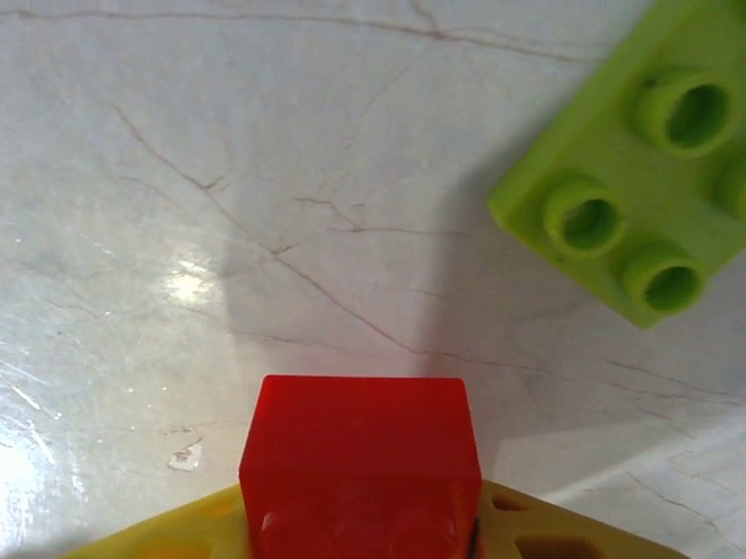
Q1. Moving the red lego located at (359, 473) only sideways to close the gap with the green lego located at (652, 180), does it go right or left?
A: right
B: left
A1. A

Q2. Would moving the gripper leftward in the image take it from the red lego located at (359, 473) toward the green lego located at (652, 180)?
A: yes
B: no
A2. B

